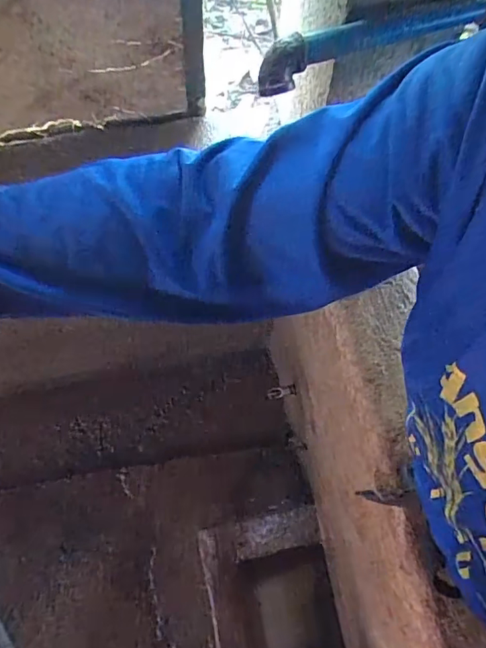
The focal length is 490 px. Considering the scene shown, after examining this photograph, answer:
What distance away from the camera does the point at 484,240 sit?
0.782 feet

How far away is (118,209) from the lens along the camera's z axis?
0.328 m

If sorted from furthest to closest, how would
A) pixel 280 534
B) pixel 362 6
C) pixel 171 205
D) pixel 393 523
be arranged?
pixel 280 534 > pixel 393 523 > pixel 362 6 > pixel 171 205

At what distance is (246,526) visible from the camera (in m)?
1.210

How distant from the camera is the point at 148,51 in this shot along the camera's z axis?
56.7 centimetres

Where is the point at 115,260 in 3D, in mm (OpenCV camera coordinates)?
(-88, -44, 340)

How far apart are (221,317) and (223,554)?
0.968 m

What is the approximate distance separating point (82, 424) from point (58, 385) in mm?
133

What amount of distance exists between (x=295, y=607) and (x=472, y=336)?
4.078 ft

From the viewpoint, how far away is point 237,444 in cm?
148.2

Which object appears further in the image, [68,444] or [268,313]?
[68,444]

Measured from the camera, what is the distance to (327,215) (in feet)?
0.901

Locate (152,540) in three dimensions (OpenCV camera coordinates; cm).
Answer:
(-24.3, 57.8, 133.6)

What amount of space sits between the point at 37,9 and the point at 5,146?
0.233 metres

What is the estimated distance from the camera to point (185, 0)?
1.640ft

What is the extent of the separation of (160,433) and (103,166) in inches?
47.81

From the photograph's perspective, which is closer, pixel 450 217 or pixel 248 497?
pixel 450 217

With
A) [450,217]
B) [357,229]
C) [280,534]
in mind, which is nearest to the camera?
[450,217]

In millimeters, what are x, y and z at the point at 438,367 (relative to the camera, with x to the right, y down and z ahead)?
(129, 29, 323)

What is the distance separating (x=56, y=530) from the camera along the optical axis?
1289 mm

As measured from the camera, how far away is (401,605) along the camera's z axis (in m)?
0.569

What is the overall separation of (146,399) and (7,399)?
42.0cm

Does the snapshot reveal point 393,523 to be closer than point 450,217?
No
